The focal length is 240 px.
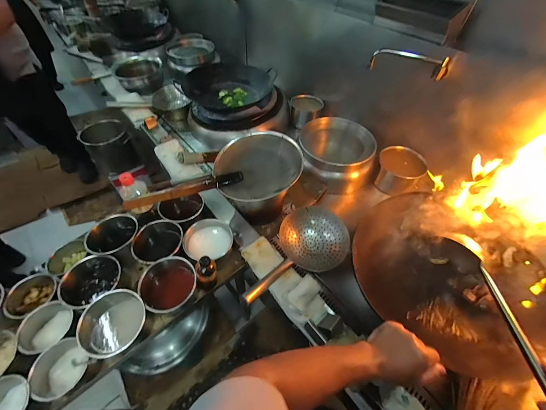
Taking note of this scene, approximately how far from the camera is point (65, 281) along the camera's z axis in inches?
26.20

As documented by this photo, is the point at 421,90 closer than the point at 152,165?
Yes

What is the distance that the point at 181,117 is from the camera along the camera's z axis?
1.390 m

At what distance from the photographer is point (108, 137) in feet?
5.094

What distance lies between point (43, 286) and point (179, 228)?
16.98 inches

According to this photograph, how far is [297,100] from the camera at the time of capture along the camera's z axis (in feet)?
4.507

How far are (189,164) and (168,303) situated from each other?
1.819ft

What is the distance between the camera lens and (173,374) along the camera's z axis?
1.151 m

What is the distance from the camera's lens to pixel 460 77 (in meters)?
0.894

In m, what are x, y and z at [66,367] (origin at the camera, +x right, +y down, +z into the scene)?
(-0.532, 0.417, 0.621)

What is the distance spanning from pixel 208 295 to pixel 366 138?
111.3 cm

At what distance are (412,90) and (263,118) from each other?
0.654m

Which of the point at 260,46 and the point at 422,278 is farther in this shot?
the point at 260,46

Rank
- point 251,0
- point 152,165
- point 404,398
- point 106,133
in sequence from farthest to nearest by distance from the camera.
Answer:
point 152,165 > point 106,133 > point 251,0 > point 404,398

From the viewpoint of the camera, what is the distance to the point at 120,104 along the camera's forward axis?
132.9 centimetres

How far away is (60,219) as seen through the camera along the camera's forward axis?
1757mm

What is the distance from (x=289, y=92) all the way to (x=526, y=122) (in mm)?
1085

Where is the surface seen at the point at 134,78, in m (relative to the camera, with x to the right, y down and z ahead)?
(-0.834, -0.762, 1.455)

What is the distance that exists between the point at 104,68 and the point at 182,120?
788 millimetres

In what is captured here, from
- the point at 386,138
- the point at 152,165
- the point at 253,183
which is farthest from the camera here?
the point at 152,165

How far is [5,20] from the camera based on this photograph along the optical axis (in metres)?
1.305

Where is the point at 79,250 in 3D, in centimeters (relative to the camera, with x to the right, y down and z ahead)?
(-65.2, 15.3, 81.1)

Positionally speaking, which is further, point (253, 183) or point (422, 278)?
point (253, 183)
